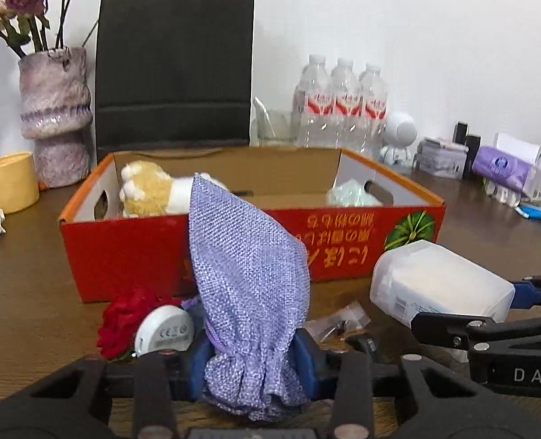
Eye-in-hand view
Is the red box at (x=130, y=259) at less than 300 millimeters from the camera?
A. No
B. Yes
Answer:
B
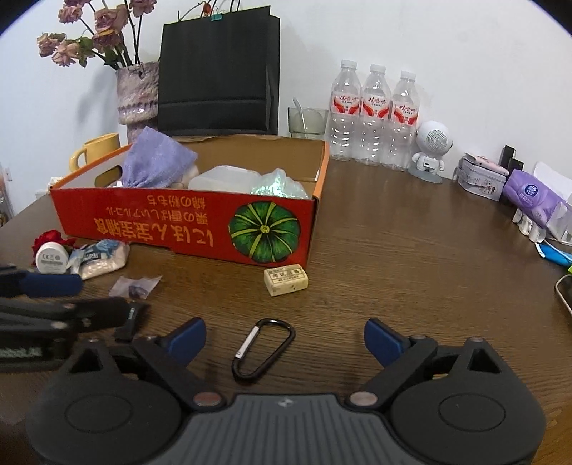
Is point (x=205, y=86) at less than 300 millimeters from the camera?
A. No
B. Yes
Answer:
A
